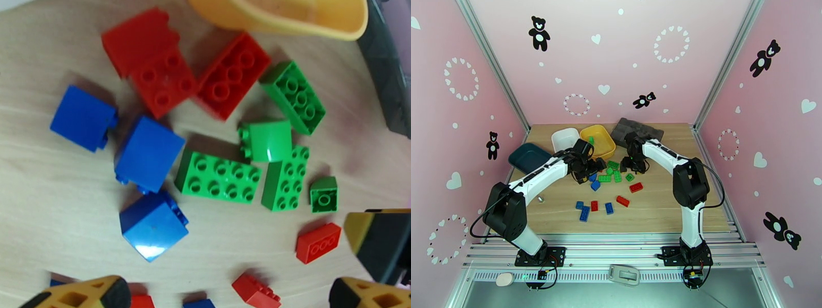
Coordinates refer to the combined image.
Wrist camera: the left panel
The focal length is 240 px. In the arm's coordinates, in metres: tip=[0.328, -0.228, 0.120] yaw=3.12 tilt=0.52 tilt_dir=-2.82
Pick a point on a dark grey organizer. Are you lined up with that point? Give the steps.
Dark grey organizer: pixel (396, 68)
Spot straight below the gripper: (173, 216)
Offset right in the picture ≈ 0.261 m
Offset up in the picture ≈ 0.141 m
Picture right, in the arm's axes = (cos(yaw), sin(yaw)) = (cos(3.12), sin(3.12)) = (-1.000, 0.022)
Picture up, in the arm's axes = (-sin(yaw), cos(yaw)) = (-0.022, -1.000)
Move = offset right × picture right + offset up × picture up = 0.261 × (-1.000, 0.022) + 0.141 × (-0.022, -1.000) = (-0.264, -0.135) m
Target = tip + move = (0.328, -0.228) + (-0.264, -0.135) = (0.064, -0.363) m
Distance to move = √((-0.264)² + (-0.135)²) = 0.297 m
Lined up (within 0.02 m)? 0.297 ≥ 0.02, so no
